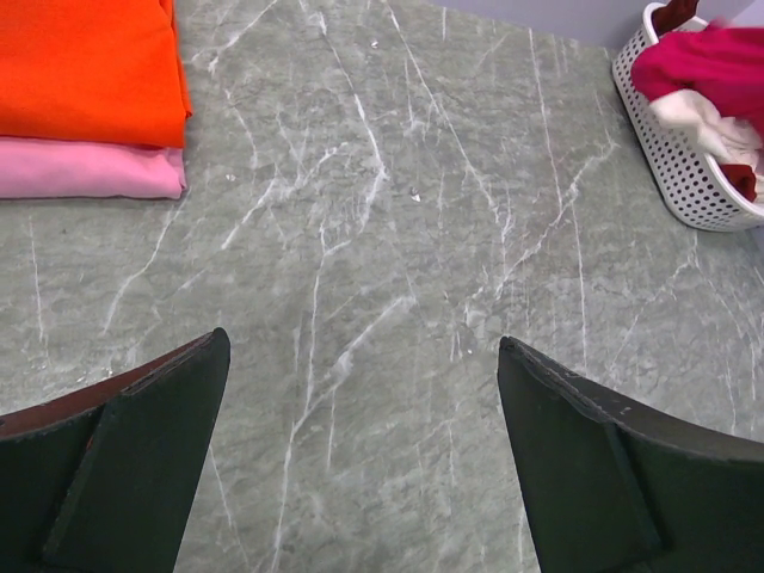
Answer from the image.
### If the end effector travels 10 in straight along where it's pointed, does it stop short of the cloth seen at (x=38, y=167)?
no

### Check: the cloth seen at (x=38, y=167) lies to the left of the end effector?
yes

